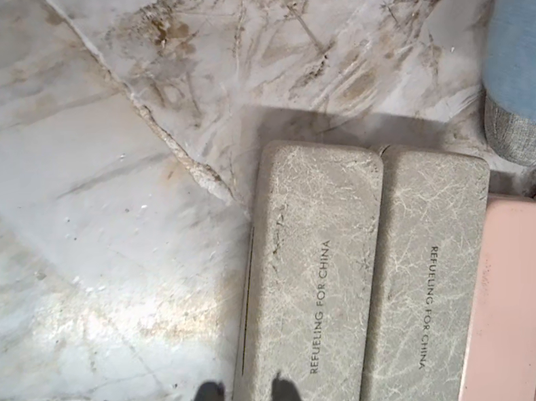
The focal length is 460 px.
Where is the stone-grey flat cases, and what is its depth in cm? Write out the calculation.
Position in the image: (313, 299)
Edge pixels: (246, 304), (368, 317)
Size in pixels = √((368 - 246)² + (317 - 304)²) = 123 px
Actual size ≈ 6.7 cm
Depth = focal length · actual size / size in pixels = 460 · 6.7 / 123 = 25.1 cm
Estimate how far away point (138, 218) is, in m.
0.23
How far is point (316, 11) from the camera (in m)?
0.26
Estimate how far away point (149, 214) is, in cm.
23.5
